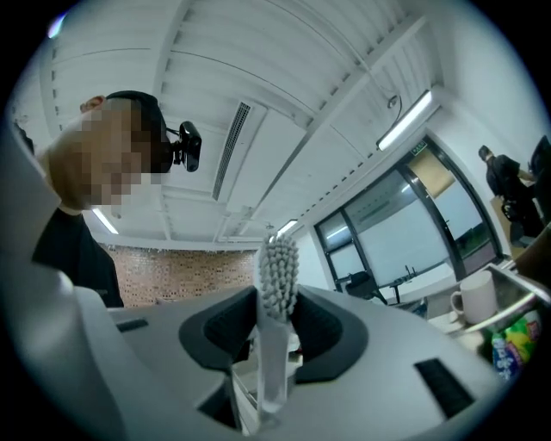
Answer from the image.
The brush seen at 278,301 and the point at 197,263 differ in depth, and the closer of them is the brush seen at 278,301.
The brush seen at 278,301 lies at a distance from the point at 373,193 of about 352 cm.
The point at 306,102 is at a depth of 130 cm.
